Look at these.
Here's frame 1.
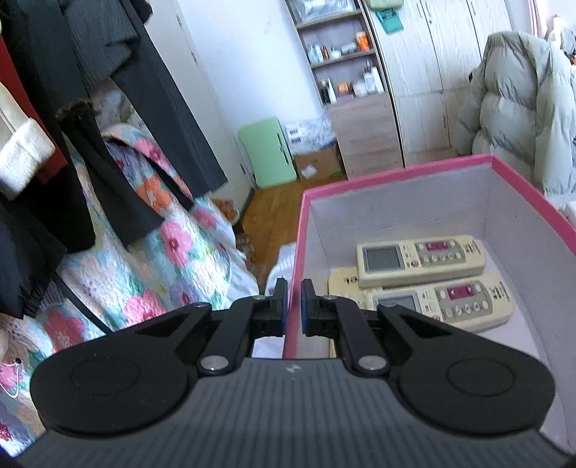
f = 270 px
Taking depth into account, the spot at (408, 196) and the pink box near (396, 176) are 25 mm apart.
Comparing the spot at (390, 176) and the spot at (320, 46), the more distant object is the spot at (320, 46).
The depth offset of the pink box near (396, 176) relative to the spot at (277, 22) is -1396 mm.
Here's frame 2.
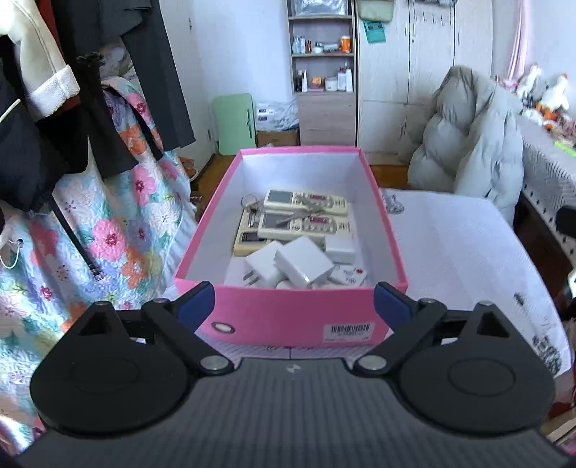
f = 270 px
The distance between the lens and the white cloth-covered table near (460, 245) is 377 mm.
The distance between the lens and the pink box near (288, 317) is 224 mm.
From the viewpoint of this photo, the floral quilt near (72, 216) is 609 mm away.
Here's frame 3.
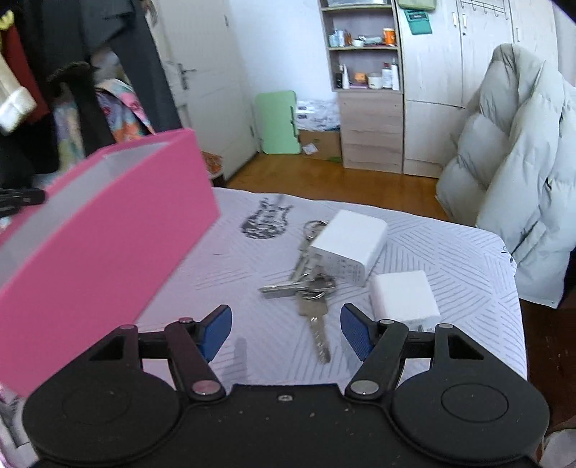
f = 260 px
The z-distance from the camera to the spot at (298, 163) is 2165 mm.
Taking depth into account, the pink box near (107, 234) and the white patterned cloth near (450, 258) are 287 mm apart.
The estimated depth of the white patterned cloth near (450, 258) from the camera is 207 mm.
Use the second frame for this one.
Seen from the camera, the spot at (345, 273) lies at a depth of 341 mm.
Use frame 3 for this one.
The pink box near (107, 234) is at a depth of 173 mm.
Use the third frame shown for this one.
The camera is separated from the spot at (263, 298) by 210 mm.
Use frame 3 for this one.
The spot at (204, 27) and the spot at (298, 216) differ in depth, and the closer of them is the spot at (298, 216).
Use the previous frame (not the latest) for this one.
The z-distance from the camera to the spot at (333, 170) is 442 mm.
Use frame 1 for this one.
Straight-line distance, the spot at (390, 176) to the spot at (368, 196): 29 mm.
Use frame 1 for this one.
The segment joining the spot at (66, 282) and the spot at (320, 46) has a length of 1959 mm.
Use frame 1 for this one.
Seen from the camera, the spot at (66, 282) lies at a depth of 451 mm.
